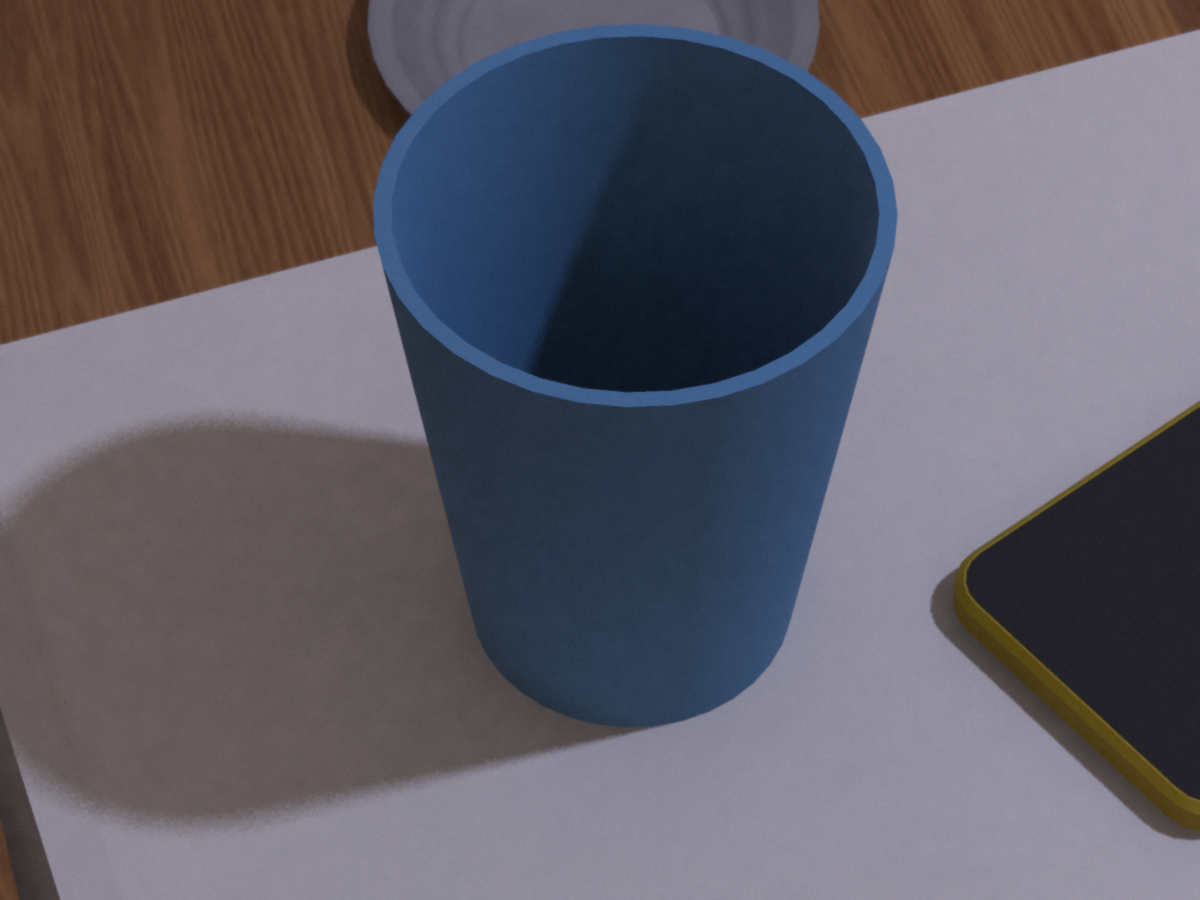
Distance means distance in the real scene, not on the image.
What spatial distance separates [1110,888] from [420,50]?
0.857 metres

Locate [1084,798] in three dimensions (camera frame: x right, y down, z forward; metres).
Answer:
(0.087, 0.062, 0.643)

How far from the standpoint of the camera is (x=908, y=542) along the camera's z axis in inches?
26.79

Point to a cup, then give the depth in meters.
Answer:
(634, 281), 0.654 meters

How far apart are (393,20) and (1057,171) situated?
2.406ft

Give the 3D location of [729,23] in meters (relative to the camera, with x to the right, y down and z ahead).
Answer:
(0.053, -0.173, 1.458)

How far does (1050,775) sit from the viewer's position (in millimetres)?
647

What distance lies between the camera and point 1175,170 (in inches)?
29.22

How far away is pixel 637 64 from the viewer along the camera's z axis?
620mm

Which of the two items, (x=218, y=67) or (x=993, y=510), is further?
(x=218, y=67)

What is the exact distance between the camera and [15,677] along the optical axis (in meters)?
0.660

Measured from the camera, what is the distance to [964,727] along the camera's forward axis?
25.72 inches

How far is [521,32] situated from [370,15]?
2.46 inches

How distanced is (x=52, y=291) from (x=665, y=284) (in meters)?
0.753

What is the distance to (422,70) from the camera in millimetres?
1431

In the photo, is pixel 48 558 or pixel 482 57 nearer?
pixel 48 558

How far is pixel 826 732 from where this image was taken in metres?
0.653
